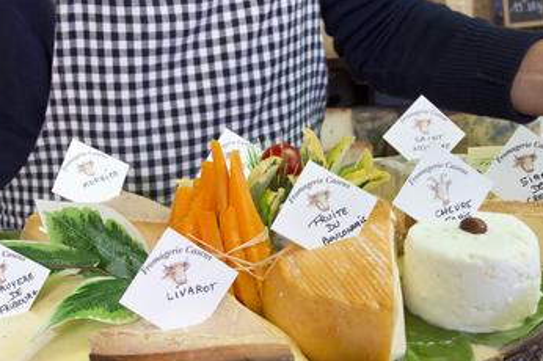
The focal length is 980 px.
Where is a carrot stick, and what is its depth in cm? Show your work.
Position in the image: (242, 277)
Edge pixels: (225, 211), (255, 311)
Size in the image = √((255 - 225)² + (311 - 211)²) = 104 px
Real size ≈ 7.5 cm
Depth = focal length · real size / size in the image = 980 · 7.5 / 104 = 70.7 cm
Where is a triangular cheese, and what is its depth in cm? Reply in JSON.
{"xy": [342, 299], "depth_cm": 65.1}
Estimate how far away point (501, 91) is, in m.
0.886
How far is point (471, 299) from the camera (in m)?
0.678
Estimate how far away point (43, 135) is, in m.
0.851
